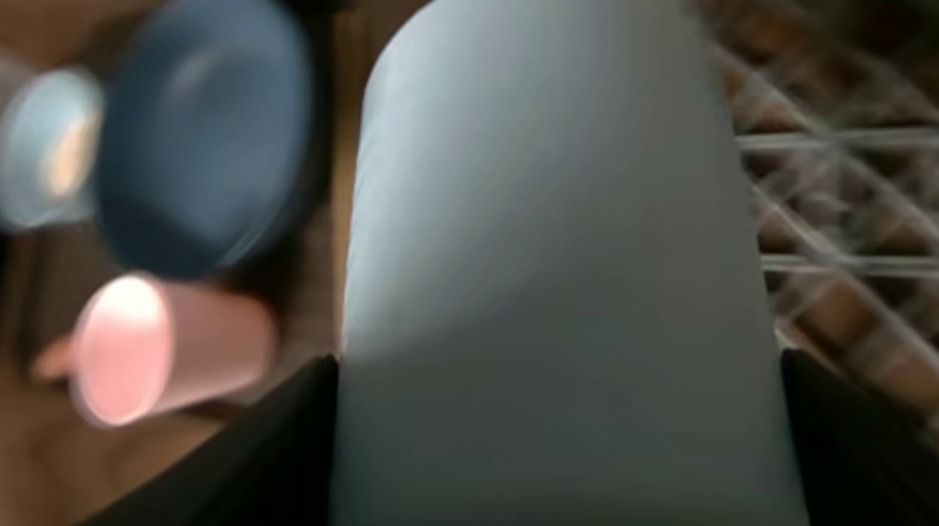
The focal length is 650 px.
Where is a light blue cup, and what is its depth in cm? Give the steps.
Position in the image: (57, 107)
Edges: (36, 227), (51, 72)
Apparent size = √((51 − 36)² + (227 − 72)²) = 156 px
Real size ≈ 12.2 cm
Depth = focal length × real size ÷ apparent size = 650 × 12.2 ÷ 156 = 50.8 cm
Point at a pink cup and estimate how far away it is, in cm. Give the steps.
Position in the image: (173, 339)
Edges: (148, 276), (187, 405)
Apparent size = √((187 − 148)² + (405 − 276)²) = 135 px
Real size ≈ 7.5 cm
Depth = focal length × real size ÷ apparent size = 650 × 7.5 ÷ 135 = 36.1 cm
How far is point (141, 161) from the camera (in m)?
0.475
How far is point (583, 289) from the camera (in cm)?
8.2
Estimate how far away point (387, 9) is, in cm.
42.6
